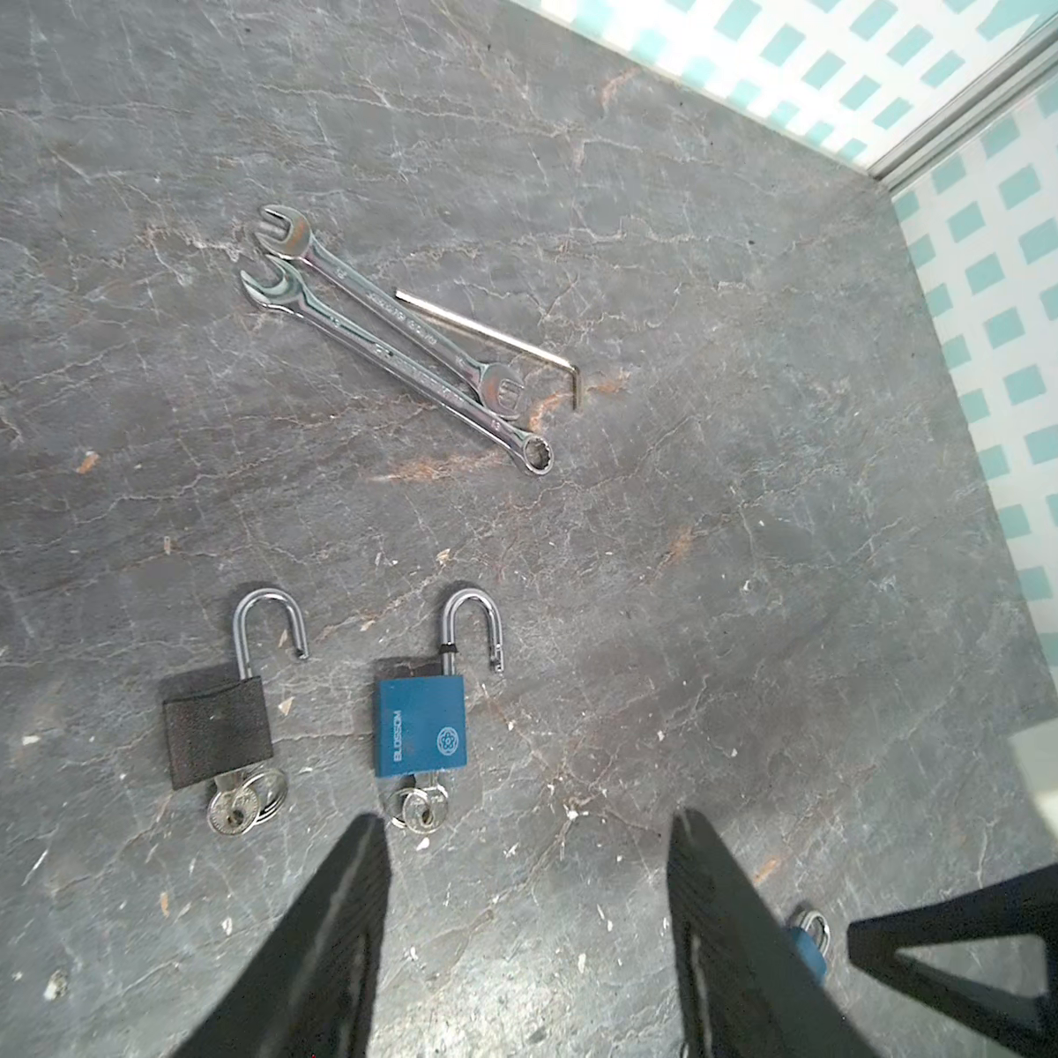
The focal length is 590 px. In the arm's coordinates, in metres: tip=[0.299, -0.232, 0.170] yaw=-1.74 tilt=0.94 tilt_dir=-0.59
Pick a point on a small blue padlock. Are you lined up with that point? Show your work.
Small blue padlock: pixel (421, 707)
Going straight down, the gripper lands at: (311, 795)
Error right in the picture ≈ 0.037 m
Error up in the picture ≈ 0.030 m
Picture right, in the arm's axes = (cos(yaw), sin(yaw)) = (cos(-1.74), sin(-1.74)) = (-0.168, -0.986)
Picture up, in the arm's axes = (-sin(yaw), cos(yaw)) = (0.986, -0.168)
Move = error right · picture right + error up · picture up = 0.037 · (-0.168, -0.986) + 0.030 · (0.986, -0.168) = (0.023, -0.042) m
New position = tip + move = (0.299, -0.232) + (0.023, -0.042) = (0.322, -0.274) m
Length of the move = √(0.023² + (-0.042)²) = 0.048 m
Lined up (within 0.02 m)? 0.048 ≥ 0.02, so no
